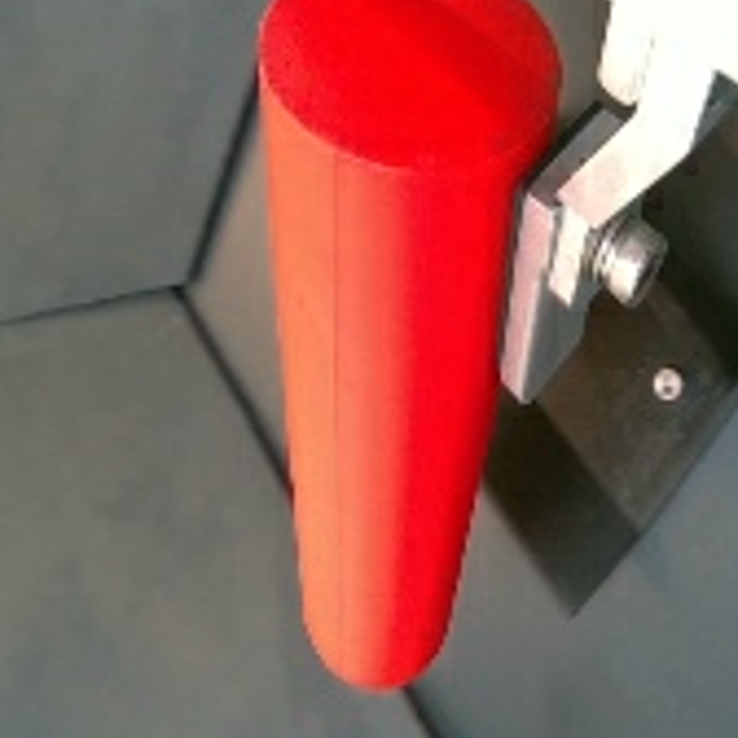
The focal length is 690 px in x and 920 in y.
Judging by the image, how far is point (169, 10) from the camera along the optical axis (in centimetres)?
40.1

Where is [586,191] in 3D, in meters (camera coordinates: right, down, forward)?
(0.033, -0.020, 0.101)

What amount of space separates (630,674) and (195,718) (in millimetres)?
234

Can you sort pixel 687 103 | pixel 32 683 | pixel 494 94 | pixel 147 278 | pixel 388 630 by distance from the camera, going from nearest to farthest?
pixel 687 103 → pixel 494 94 → pixel 388 630 → pixel 32 683 → pixel 147 278

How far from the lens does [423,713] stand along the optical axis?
14.82 inches

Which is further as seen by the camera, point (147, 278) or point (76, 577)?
point (147, 278)

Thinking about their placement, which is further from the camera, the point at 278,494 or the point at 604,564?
the point at 278,494

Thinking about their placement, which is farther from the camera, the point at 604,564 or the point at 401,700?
the point at 401,700

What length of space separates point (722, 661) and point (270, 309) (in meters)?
0.287

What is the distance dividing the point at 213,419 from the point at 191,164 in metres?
0.122

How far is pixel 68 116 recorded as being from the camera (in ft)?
1.421

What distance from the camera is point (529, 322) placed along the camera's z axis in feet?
0.388

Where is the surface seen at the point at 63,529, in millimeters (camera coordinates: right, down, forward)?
(-191, 76, 436)

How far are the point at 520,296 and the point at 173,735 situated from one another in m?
0.339

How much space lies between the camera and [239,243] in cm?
44.5

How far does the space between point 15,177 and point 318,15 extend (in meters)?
0.401

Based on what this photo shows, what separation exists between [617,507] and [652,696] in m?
0.066

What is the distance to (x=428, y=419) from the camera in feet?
0.460

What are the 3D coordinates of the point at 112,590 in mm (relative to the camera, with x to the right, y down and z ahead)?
(-154, 100, 417)

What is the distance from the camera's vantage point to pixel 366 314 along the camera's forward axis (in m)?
0.121

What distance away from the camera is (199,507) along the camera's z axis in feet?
1.403

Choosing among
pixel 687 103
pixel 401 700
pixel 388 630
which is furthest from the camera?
pixel 401 700

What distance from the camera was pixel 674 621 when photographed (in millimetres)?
282
